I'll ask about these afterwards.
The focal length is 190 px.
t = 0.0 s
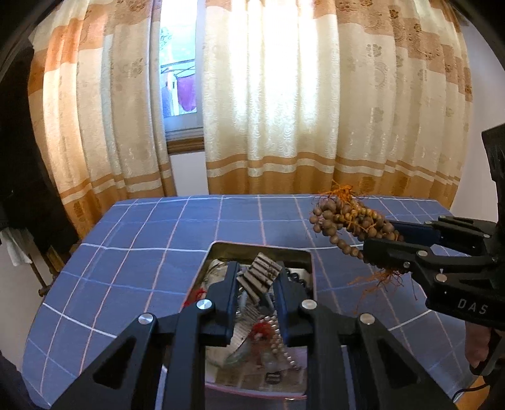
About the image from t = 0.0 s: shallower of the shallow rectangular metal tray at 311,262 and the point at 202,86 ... The shallow rectangular metal tray at 311,262
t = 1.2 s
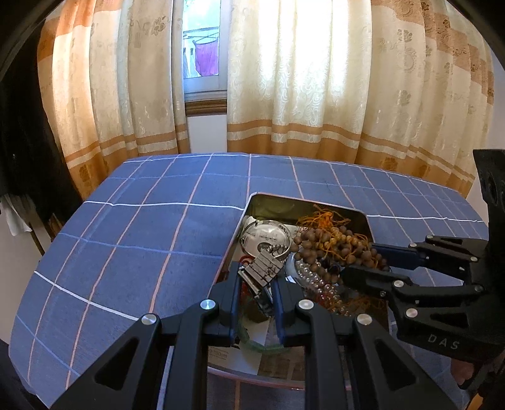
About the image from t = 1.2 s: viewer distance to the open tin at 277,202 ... 24.3 cm
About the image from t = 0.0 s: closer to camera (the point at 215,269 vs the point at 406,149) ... The point at 215,269
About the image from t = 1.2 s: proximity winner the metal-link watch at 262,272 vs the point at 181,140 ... The metal-link watch at 262,272
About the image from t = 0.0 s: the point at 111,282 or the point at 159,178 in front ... The point at 111,282
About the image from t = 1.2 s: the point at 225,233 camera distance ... 24.6 cm
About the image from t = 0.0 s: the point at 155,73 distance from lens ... 53.6 cm
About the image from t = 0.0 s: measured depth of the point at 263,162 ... 75.3 cm
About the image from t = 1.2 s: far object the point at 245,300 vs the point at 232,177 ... The point at 232,177
